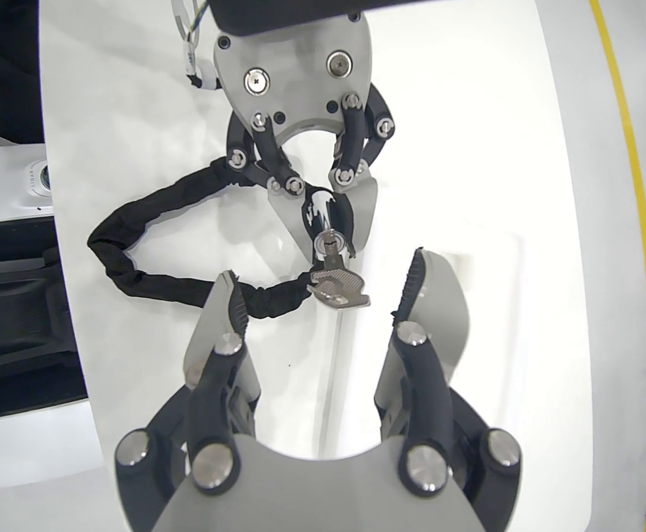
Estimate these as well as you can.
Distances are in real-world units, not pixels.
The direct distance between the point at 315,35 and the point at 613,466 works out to 219 centimetres.
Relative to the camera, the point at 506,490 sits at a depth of 6 centimetres.
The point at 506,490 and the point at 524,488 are 45 centimetres apart.
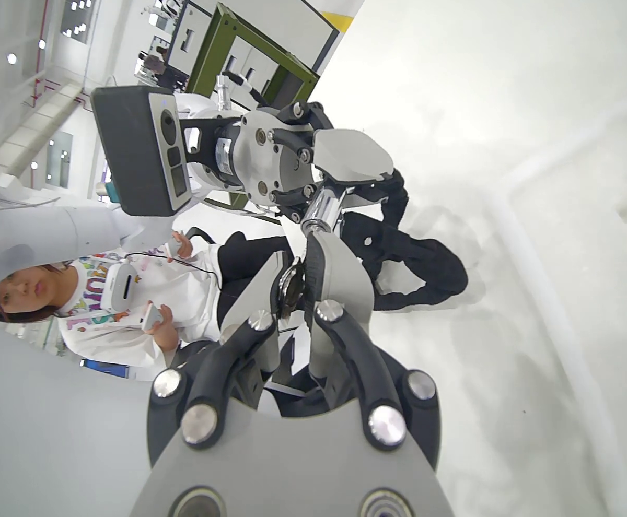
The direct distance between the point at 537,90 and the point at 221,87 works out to 30 centimetres.
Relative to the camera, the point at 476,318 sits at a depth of 25 centimetres.
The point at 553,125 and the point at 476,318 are 19 centimetres apart.
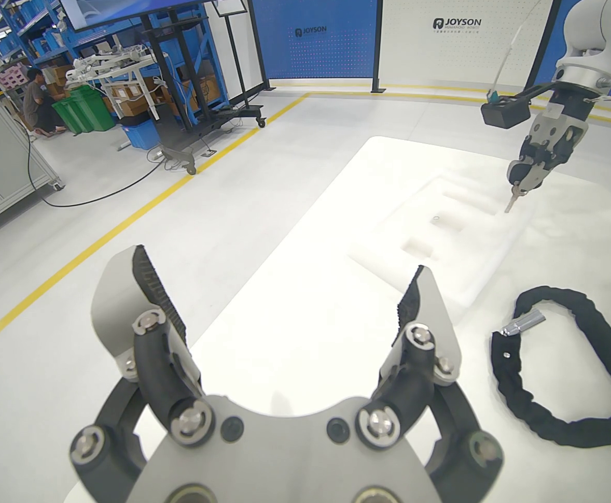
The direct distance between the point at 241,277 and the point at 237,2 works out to 283 centimetres.
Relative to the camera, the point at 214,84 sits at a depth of 277 centimetres.
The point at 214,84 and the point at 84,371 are 307 centimetres apart.
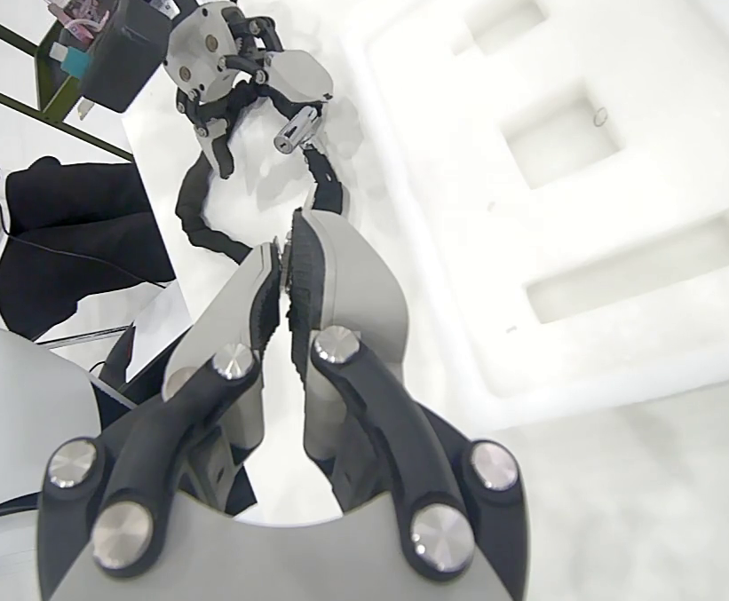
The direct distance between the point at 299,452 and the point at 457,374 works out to 16 centimetres.
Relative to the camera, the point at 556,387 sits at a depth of 23 centimetres.
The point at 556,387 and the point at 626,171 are 12 centimetres apart.
